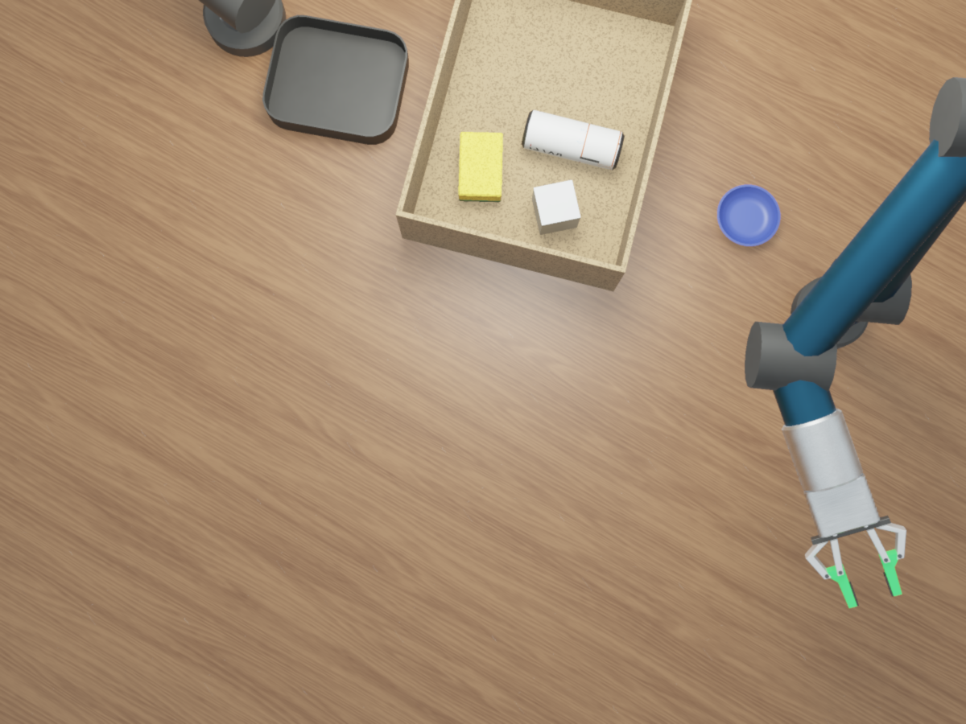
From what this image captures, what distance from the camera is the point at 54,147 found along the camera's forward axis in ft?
5.006

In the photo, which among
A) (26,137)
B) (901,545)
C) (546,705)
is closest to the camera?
(901,545)

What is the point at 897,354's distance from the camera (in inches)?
58.63

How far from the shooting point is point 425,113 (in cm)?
140.9

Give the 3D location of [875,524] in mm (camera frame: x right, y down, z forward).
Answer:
(430, 179, 1197)

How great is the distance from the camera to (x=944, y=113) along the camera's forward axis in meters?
1.043

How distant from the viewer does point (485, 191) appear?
1484 millimetres

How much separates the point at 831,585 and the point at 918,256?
477mm

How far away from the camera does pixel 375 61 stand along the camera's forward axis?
1.541 metres

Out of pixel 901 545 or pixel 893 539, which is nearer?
pixel 901 545

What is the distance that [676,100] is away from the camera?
5.044 feet

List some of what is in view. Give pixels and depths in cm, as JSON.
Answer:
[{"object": "sponge", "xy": [480, 166], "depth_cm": 148.9}, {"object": "bowl", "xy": [749, 215], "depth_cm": 151.1}]

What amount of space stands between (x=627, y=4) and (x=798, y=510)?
2.405 feet

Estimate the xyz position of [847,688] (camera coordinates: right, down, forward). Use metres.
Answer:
(0.476, 0.427, 1.429)

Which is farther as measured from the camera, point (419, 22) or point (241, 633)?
point (419, 22)

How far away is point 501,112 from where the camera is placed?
1531 millimetres

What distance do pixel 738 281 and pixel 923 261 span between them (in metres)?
0.258

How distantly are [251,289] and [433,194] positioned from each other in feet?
0.926
